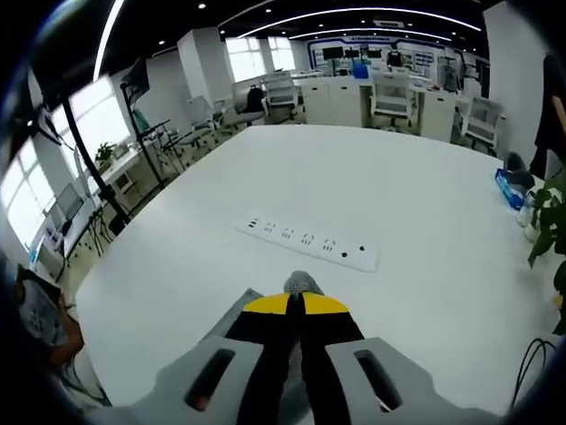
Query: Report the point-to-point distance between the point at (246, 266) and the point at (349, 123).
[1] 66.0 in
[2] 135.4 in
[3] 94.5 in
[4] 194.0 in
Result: [3]
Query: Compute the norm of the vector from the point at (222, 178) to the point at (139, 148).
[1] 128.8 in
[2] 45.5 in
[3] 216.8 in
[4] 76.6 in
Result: [4]
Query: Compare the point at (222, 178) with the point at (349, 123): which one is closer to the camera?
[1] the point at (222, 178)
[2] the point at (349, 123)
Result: [1]
